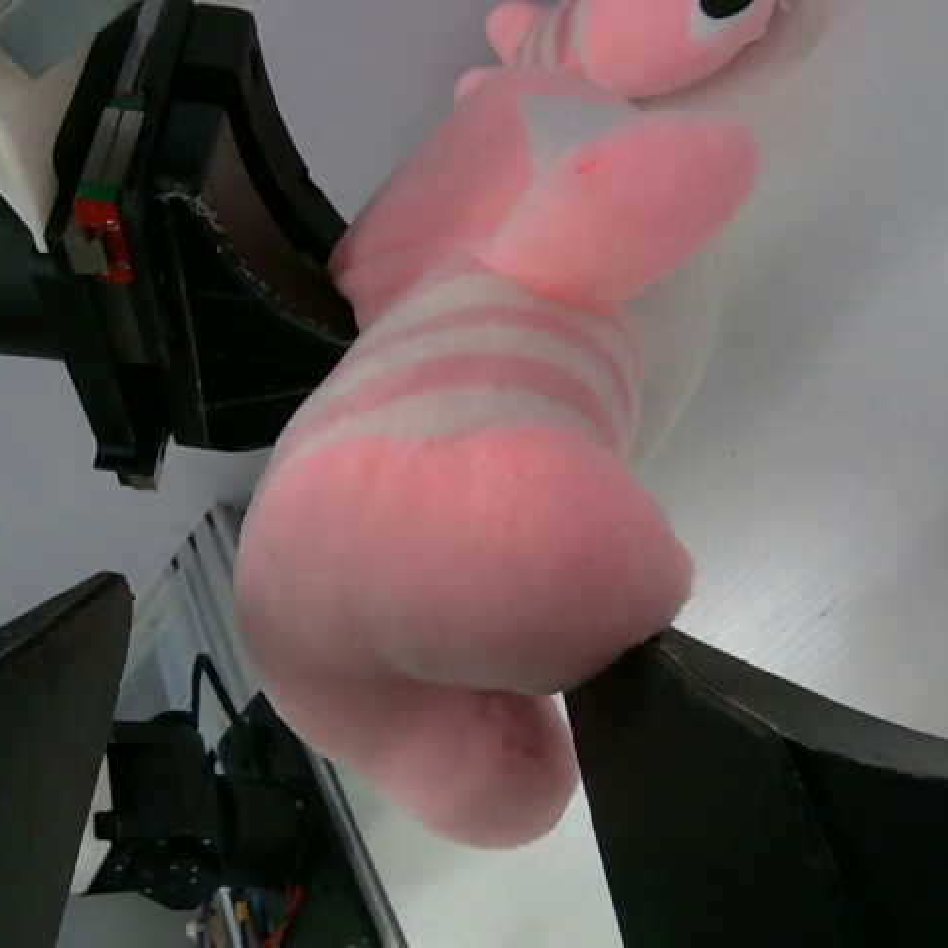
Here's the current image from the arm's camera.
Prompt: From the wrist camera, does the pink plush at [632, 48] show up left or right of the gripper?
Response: Right.

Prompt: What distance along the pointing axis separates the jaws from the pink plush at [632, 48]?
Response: 37.4 centimeters from the fingertips.

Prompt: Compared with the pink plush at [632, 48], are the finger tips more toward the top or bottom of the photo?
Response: The finger tips are nearer the bottom of the photo than the pink plush at [632, 48].

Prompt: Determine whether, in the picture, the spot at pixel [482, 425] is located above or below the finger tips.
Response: In the picture, the spot at pixel [482, 425] is above the finger tips.

